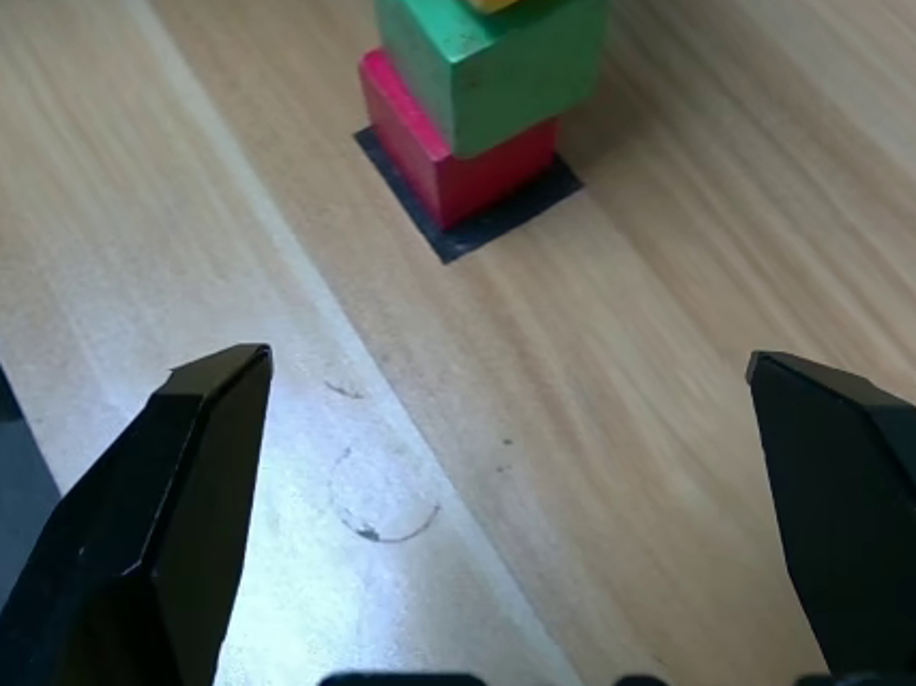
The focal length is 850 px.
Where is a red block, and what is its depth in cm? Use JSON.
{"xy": [453, 187], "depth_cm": 22.8}
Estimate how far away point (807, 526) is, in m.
0.110
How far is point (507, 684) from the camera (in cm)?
20.3
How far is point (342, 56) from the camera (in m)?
0.268
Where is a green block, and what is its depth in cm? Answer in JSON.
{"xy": [496, 73], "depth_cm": 18.9}
